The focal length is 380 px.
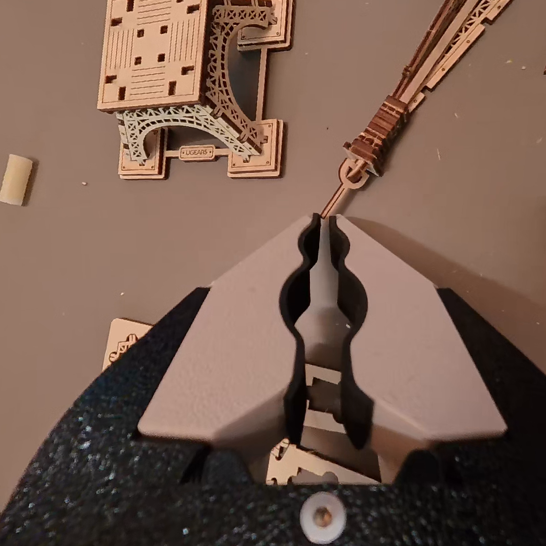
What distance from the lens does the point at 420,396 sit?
6.8cm

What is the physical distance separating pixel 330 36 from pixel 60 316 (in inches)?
7.38

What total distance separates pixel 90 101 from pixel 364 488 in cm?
22.3

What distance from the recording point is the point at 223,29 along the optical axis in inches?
5.99

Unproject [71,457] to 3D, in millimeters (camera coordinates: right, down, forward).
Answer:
(-31, 29, 67)

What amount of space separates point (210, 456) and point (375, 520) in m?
0.027

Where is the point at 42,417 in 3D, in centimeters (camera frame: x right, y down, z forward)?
(-11.1, 7.1, 21.2)

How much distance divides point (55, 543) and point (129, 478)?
1.1 cm

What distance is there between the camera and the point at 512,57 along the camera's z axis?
13.0cm

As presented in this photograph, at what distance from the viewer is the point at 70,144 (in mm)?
214

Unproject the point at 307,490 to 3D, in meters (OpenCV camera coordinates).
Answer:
(0.006, 0.030, 0.054)

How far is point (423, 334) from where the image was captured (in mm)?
80

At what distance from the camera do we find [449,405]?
0.215 ft

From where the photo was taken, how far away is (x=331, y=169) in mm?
158

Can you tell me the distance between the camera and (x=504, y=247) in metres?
0.130

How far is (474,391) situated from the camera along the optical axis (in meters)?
0.067
